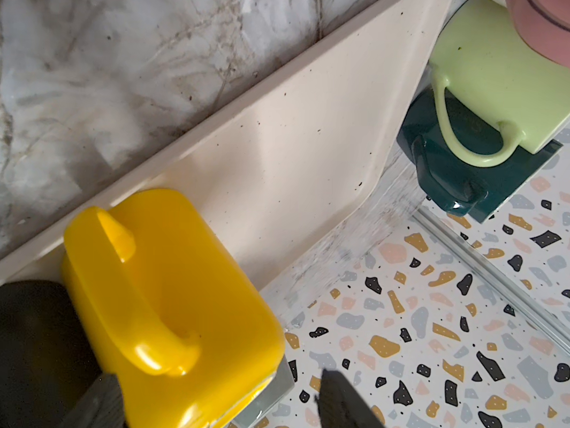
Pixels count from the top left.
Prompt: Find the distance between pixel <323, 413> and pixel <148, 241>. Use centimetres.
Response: 9.7 centimetres

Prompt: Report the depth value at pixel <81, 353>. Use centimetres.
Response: 16.0 centimetres

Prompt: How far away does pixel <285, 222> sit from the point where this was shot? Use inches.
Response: 14.0 inches

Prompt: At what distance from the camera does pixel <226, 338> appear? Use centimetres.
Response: 14.7 centimetres

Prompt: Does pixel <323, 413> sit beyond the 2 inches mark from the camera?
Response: Yes

